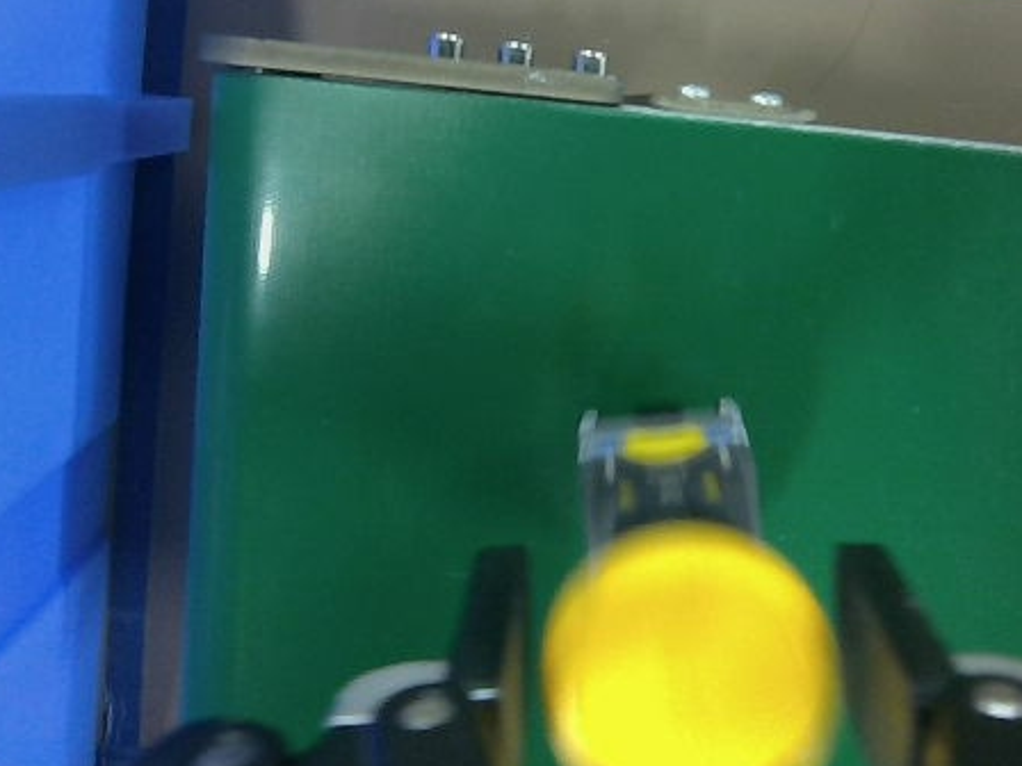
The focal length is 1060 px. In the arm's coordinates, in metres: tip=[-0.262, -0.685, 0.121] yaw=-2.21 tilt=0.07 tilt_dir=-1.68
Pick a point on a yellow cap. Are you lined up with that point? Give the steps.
Yellow cap: pixel (694, 650)
Going straight down, the gripper lands at: (679, 610)
Offset right in the picture ≈ 0.001 m
Offset up in the picture ≈ 0.001 m
Picture right, in the arm's axes = (cos(yaw), sin(yaw)) = (cos(-2.21), sin(-2.21)) = (-0.597, -0.803)
Picture up, in the arm's axes = (-sin(yaw), cos(yaw)) = (0.803, -0.597)
Move = offset right * picture right + offset up * picture up = 0.001 * (-0.597, -0.803) + 0.001 * (0.803, -0.597) = (0.000, -0.001) m
New position = tip + move = (-0.262, -0.685) + (0.000, -0.001) = (-0.262, -0.686) m
Distance to move = sqrt(0.000^2 + (-0.001)^2) = 0.001 m
Lined up (within 0.02 m)? 0.001 < 0.02, so yes
